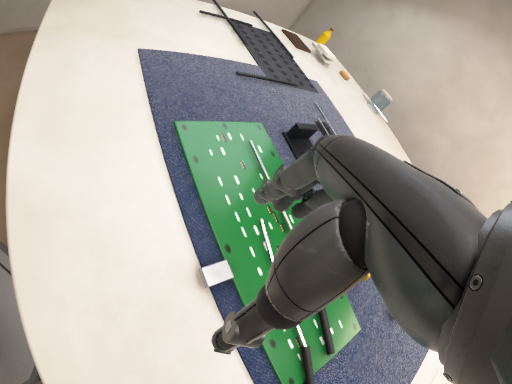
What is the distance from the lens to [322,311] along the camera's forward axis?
21.32 inches

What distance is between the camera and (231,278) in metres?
0.481

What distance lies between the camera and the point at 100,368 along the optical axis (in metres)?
0.292

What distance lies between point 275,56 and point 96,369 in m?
1.363

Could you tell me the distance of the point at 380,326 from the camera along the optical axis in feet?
2.132

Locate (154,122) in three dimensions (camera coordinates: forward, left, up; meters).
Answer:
(0.589, 0.255, 0.174)

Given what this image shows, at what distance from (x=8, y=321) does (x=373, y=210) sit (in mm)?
1035

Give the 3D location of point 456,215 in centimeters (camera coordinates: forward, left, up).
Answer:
(5.5, -5.5, -0.6)

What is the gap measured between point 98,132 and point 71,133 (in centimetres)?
6.6

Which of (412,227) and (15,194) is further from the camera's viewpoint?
(15,194)

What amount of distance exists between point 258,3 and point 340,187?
283.5 cm

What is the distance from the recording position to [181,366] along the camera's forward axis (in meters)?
0.366

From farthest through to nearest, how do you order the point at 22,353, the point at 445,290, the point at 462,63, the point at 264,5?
1. the point at 264,5
2. the point at 462,63
3. the point at 22,353
4. the point at 445,290

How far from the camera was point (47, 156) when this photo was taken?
40.4 cm

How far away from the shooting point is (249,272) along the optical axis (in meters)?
0.520

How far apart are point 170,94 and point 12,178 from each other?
0.473 m

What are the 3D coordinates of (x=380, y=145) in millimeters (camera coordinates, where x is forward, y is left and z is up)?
(1340, -722, 270)

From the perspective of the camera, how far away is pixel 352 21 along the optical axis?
2.005m

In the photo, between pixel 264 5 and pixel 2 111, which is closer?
pixel 2 111

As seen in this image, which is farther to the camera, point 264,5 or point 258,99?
point 264,5

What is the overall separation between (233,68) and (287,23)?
227.8cm

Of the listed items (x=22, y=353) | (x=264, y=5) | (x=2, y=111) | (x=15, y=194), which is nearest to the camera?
(x=15, y=194)

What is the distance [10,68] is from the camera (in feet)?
3.409
